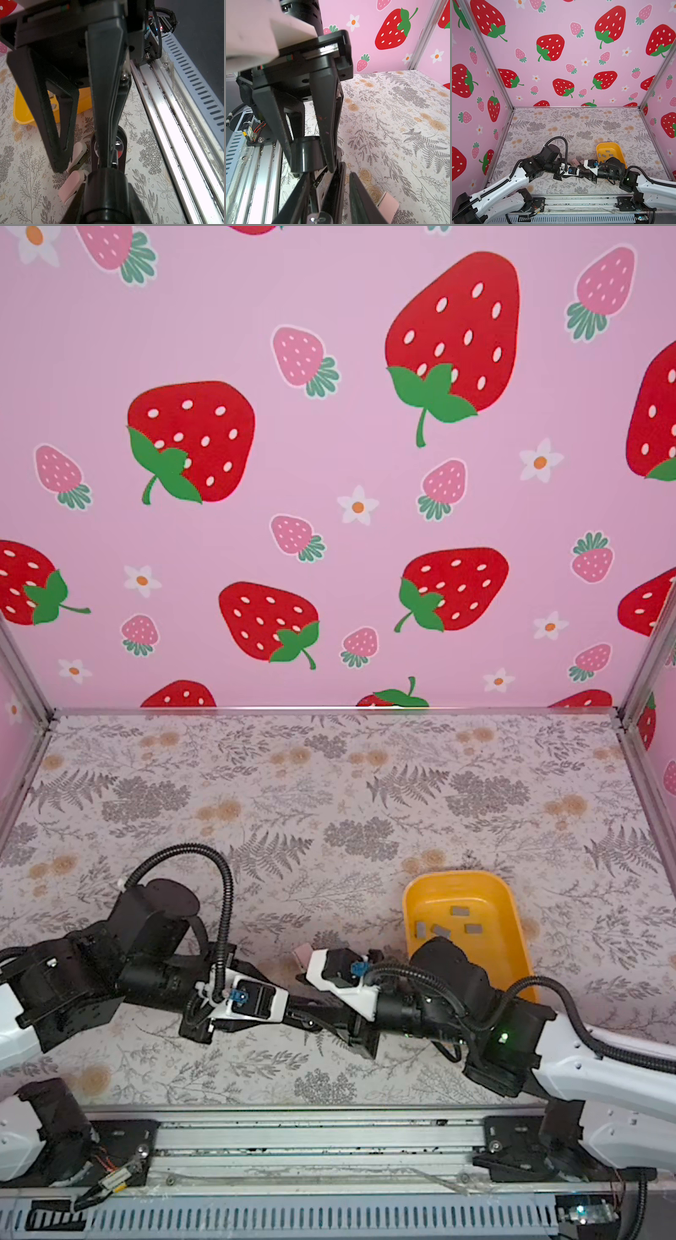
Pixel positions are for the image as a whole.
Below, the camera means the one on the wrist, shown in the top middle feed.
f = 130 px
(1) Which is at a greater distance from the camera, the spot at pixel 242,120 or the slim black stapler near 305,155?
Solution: The spot at pixel 242,120
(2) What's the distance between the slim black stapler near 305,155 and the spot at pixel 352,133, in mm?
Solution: Approx. 282 mm
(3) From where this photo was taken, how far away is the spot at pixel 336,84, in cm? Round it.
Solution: Approx. 9 cm
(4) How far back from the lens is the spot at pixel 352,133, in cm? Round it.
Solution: Approx. 37 cm
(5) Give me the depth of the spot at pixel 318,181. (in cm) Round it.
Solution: Approx. 10 cm
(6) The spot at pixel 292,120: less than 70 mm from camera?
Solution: No
